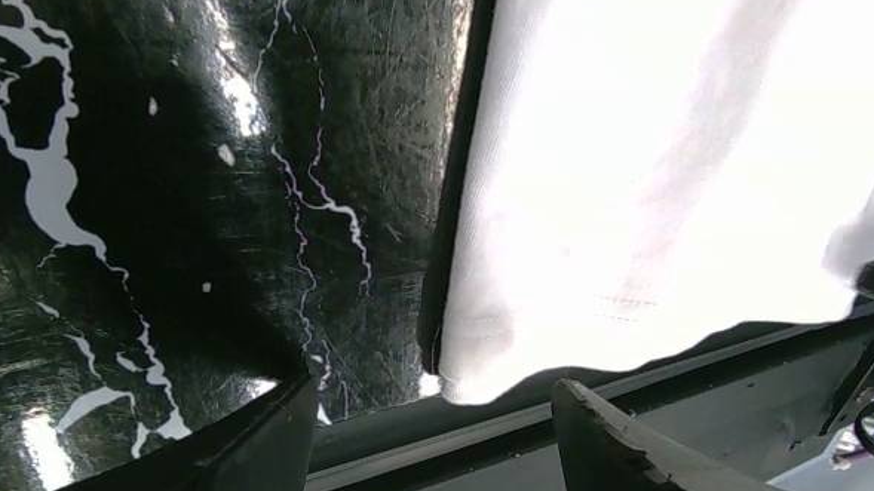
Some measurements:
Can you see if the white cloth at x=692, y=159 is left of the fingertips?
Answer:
no
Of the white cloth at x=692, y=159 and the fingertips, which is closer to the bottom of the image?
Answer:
the fingertips
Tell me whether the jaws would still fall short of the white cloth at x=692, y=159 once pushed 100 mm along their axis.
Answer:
no
